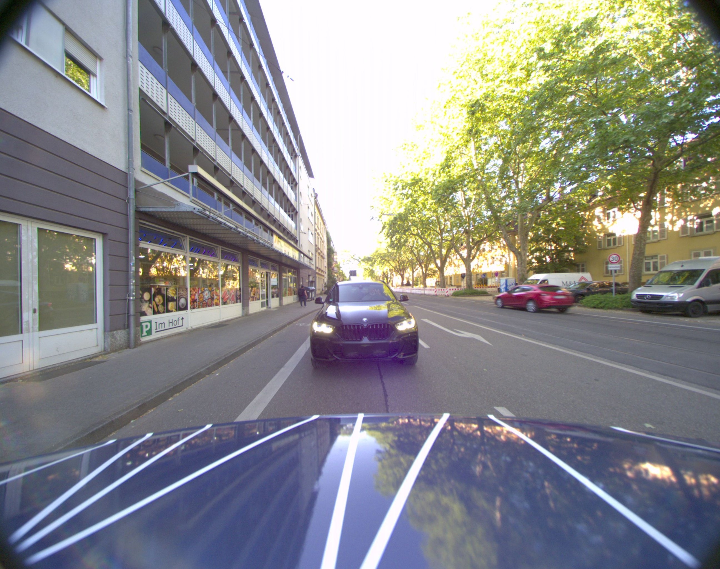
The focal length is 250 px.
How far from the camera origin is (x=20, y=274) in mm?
3910

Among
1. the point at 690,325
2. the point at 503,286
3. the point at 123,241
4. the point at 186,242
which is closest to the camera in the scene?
the point at 123,241

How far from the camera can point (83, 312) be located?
4873 millimetres

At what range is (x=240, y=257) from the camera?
11779 millimetres

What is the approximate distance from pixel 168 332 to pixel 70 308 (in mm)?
2568

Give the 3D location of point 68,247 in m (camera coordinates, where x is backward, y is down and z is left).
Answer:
(-4.61, -0.72, 5.35)

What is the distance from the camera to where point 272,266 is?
17463 millimetres

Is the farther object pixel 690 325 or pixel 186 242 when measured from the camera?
pixel 690 325

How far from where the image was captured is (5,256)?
3778 millimetres

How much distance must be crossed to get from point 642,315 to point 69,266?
68.3ft

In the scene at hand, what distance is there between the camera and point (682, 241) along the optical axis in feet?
69.7

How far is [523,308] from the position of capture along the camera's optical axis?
13.4 metres

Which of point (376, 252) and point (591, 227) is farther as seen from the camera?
point (376, 252)

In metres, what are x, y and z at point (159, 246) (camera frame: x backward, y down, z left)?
(-7.85, -1.27, 6.26)

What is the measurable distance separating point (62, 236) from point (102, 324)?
177 centimetres

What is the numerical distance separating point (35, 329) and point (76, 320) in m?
0.62

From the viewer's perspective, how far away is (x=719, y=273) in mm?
10856

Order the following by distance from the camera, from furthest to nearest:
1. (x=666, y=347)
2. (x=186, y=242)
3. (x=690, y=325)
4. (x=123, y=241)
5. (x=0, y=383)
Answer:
(x=690, y=325)
(x=186, y=242)
(x=666, y=347)
(x=123, y=241)
(x=0, y=383)

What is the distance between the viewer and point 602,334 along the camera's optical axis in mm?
7647

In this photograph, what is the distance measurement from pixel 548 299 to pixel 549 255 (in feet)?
84.7

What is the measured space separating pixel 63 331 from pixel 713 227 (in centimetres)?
3600

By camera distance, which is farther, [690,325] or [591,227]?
[591,227]

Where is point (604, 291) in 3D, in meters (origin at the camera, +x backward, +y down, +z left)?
(-17.18, 0.30, -16.54)
